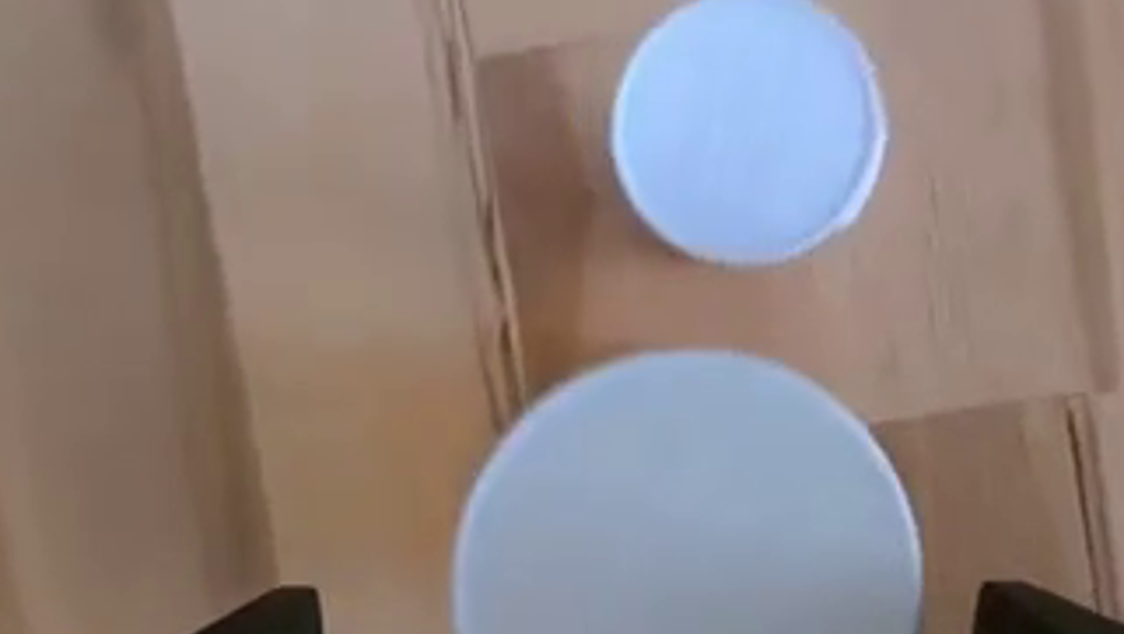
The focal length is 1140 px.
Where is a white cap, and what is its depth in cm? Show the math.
Location: (747, 113)
Edge pixels: (611, 127), (884, 127)
Size in the image = 884 - 611 = 273 px
Real size ≈ 2.5 cm
Depth = focal length · real size / size in the image = 1140 · 2.5 / 273 = 10.4 cm
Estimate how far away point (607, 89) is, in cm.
16.7
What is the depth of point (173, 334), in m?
0.175
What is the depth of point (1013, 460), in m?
0.170
